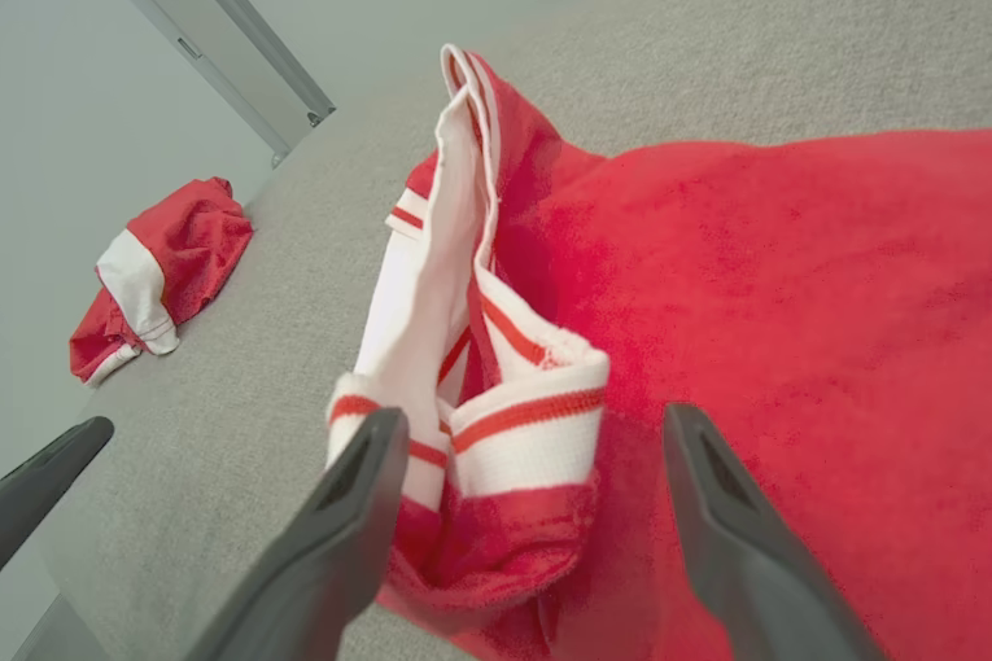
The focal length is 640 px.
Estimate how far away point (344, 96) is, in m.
1.140
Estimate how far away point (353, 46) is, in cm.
102.4
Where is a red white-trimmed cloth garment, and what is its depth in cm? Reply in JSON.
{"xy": [167, 261], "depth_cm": 44.0}
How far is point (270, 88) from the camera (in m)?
1.132
